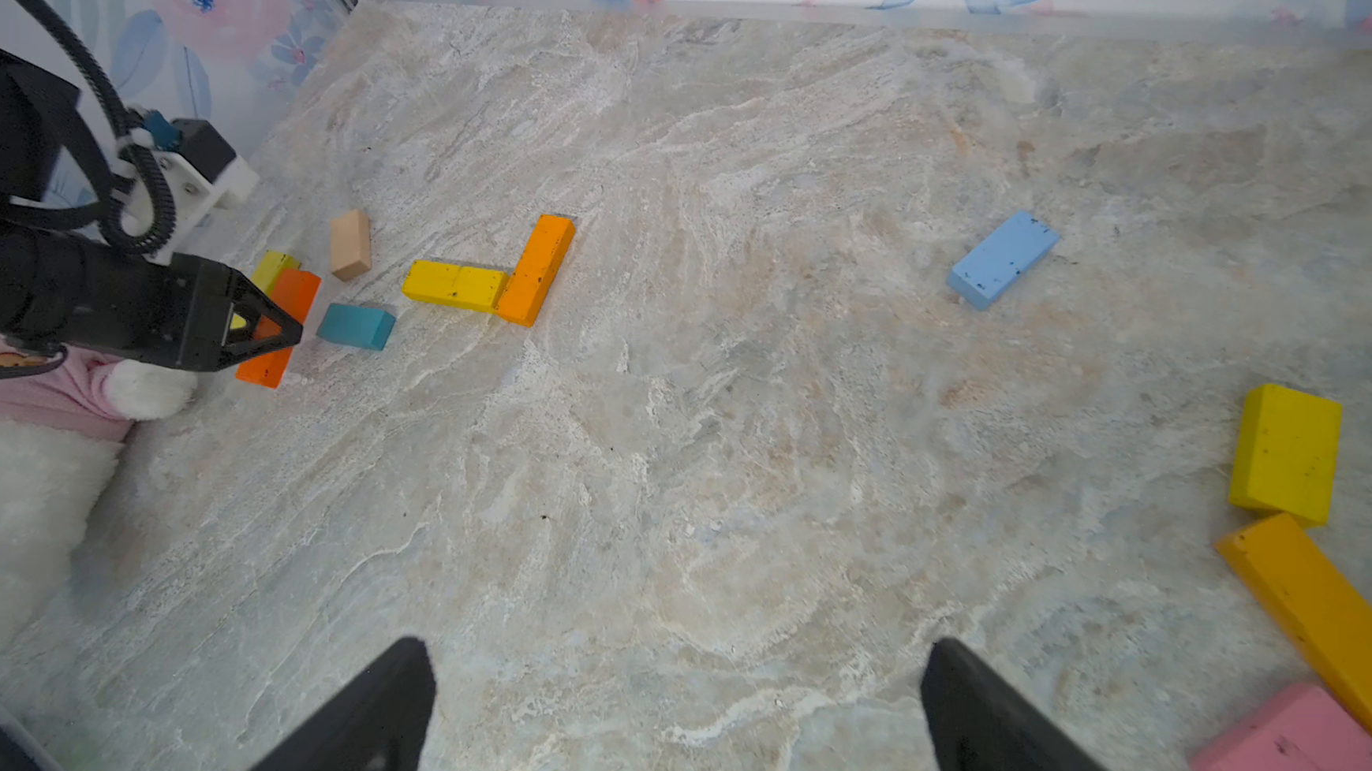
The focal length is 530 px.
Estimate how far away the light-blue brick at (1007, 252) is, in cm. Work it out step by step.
True size: about 6.7 cm
Edges: (961, 295), (1041, 222)
Size in pixels = sqrt((1041 - 961)^2 + (295 - 222)^2) = 108 px
Distance = focal length * true size / size in pixels = 530 * 6.7 / 108 = 32.9 cm
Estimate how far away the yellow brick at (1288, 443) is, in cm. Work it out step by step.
True size: about 6.2 cm
Edges: (1277, 513), (1298, 391)
Size in pixels = sqrt((1298 - 1277)^2 + (513 - 391)^2) = 124 px
Distance = focal length * true size / size in pixels = 530 * 6.2 / 124 = 26.5 cm
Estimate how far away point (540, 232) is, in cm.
42.4
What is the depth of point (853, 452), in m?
0.33
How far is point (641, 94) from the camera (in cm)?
48.1
